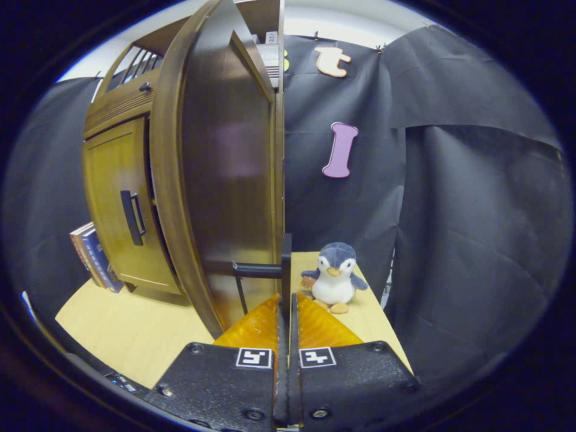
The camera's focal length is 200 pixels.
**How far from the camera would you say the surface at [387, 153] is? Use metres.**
0.84

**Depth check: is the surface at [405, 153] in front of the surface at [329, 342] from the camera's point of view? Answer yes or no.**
no

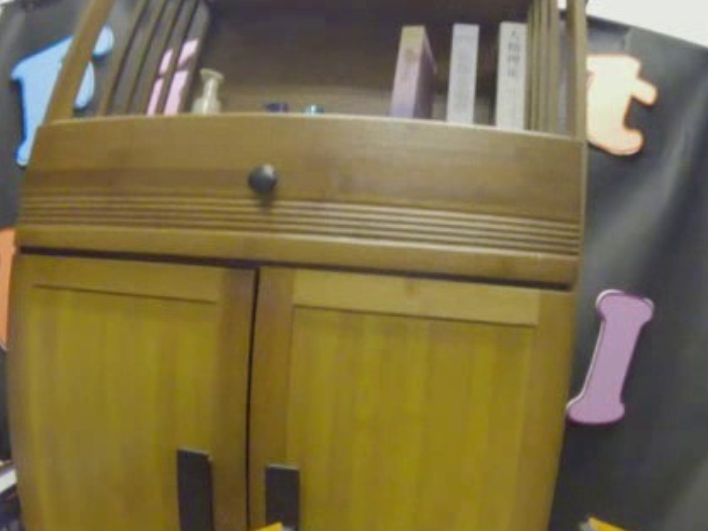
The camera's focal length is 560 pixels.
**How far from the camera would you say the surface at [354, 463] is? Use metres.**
0.46

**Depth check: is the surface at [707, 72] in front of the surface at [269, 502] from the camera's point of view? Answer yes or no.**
no

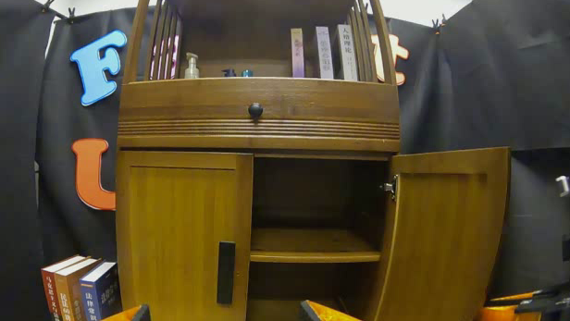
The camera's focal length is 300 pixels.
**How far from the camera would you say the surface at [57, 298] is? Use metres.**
0.46

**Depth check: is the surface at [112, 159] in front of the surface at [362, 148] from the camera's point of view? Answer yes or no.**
no

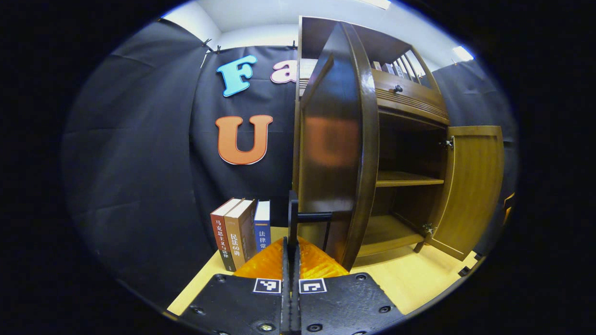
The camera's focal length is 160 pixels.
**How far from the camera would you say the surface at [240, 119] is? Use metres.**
0.76

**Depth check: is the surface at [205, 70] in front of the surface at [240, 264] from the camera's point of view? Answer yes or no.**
no

